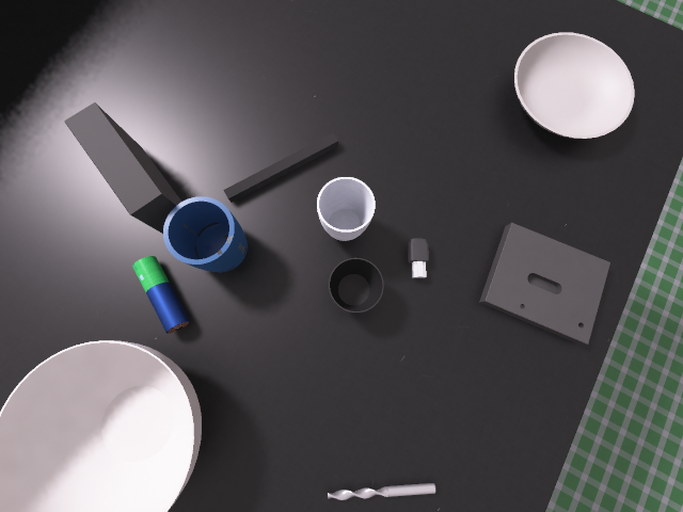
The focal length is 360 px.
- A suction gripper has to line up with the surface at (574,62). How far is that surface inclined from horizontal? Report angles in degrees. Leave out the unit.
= 32
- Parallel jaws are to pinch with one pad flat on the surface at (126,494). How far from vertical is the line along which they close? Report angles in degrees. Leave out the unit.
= 40
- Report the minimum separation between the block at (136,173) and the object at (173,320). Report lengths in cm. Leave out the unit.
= 2
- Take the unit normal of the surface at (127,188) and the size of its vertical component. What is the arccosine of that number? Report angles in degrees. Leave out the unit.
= 0
